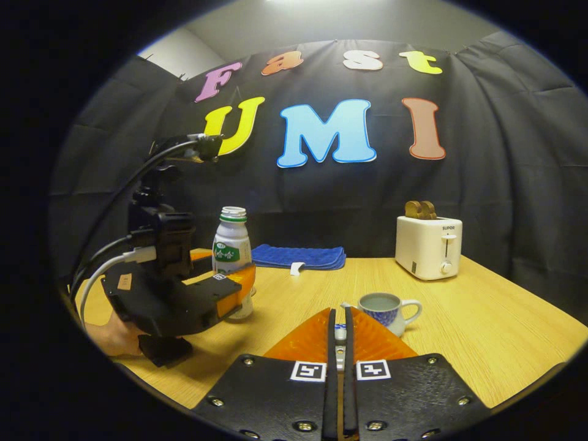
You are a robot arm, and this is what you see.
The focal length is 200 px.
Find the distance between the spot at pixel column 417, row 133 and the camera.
54.7 centimeters

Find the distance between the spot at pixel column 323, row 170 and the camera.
65.2 centimeters

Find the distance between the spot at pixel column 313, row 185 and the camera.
66.7 centimeters

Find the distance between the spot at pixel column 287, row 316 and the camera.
30.1 centimeters

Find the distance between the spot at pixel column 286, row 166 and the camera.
68.6 centimeters

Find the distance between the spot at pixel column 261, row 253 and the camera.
68.3 centimeters

